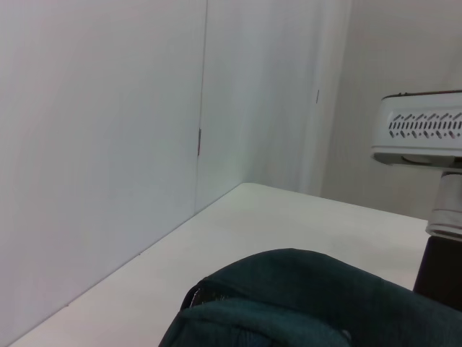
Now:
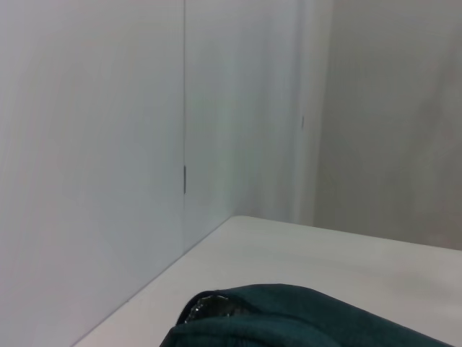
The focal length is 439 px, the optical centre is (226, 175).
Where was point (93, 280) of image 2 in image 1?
[108, 231]
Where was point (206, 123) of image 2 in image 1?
[222, 88]
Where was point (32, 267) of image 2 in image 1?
[52, 213]
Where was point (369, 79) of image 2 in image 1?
[387, 54]
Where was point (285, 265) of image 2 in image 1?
[291, 232]
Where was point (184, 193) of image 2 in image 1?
[197, 156]
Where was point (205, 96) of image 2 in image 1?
[223, 60]
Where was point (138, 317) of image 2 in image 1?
[149, 270]
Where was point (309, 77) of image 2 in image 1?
[326, 49]
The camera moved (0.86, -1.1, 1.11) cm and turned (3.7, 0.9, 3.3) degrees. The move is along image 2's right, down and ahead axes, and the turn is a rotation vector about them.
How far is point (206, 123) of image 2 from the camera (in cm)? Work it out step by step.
In image 1: (222, 88)
Lens distortion: small
With the camera's turn undone = (222, 88) rotated by (-3.7, -0.9, -3.3) degrees = (211, 118)
Parallax in x = 211 − 206 = 5 px, too small to triangulate
Depth ≈ 70.3 cm
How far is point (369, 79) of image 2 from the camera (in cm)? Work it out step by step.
In image 1: (387, 54)
Lens distortion: small
With the camera's turn undone = (387, 54) rotated by (-3.7, -0.9, -3.3) degrees = (370, 76)
Parallax in y = 76 − 79 = -3 px, too small to triangulate
Depth ≈ 158.5 cm
